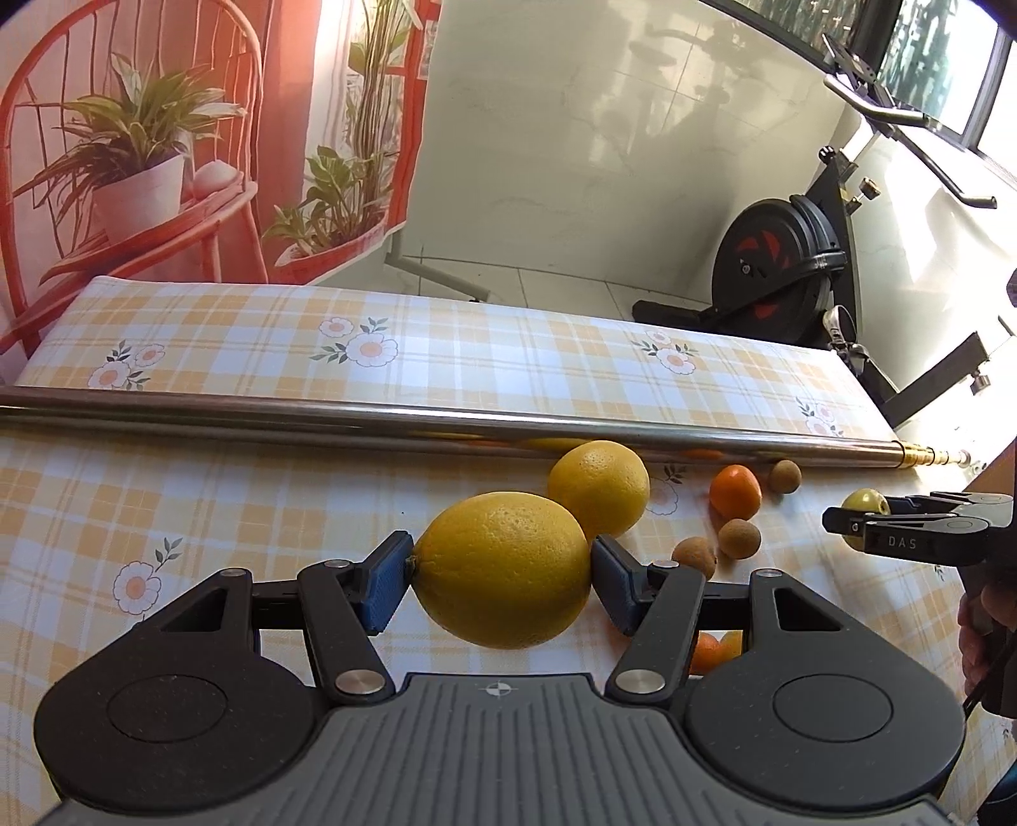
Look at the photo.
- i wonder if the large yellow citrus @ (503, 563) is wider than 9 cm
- no
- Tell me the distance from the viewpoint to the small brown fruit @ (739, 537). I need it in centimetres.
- roughly 27.1 cm
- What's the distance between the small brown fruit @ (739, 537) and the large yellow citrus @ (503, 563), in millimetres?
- roughly 211 mm
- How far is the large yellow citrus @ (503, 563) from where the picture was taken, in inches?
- roughly 5.0 in
